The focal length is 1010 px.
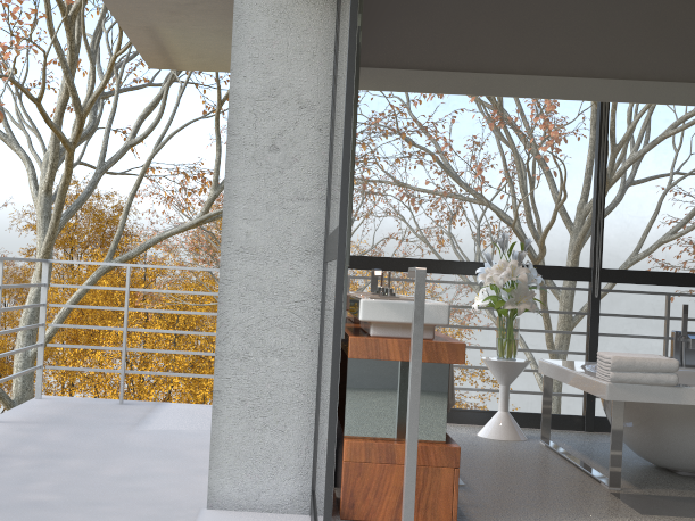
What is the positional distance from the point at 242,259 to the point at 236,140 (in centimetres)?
47

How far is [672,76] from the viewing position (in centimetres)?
685

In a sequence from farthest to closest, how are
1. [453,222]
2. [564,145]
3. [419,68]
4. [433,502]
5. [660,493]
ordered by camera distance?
1. [453,222]
2. [564,145]
3. [419,68]
4. [660,493]
5. [433,502]

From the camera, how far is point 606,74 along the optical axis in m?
6.83

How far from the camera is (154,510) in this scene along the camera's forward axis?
3.85 metres

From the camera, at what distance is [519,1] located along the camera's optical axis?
22.3 feet

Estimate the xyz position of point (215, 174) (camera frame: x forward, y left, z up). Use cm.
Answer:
(1761, 232, 151)

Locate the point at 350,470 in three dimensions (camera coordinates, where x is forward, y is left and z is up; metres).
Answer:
(3.91, -0.01, -0.81)

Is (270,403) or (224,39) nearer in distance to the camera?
(270,403)

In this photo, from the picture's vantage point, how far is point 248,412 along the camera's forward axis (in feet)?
12.9

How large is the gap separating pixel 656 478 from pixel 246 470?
2393 mm

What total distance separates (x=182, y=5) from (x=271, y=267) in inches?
76.8

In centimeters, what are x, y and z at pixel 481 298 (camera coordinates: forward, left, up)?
(634, -83, -24)

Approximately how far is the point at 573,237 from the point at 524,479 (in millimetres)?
14802

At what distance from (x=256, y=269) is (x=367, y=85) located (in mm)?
3066

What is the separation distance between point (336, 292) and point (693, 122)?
17.7m

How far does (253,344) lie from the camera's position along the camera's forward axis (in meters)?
3.94

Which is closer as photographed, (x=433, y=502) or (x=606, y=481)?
(x=433, y=502)

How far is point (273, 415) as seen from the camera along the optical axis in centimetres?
394

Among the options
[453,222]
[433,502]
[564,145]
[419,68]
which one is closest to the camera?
[433,502]

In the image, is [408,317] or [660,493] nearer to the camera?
[408,317]

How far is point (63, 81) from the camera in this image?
1801 centimetres

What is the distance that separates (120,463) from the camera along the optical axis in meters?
4.70
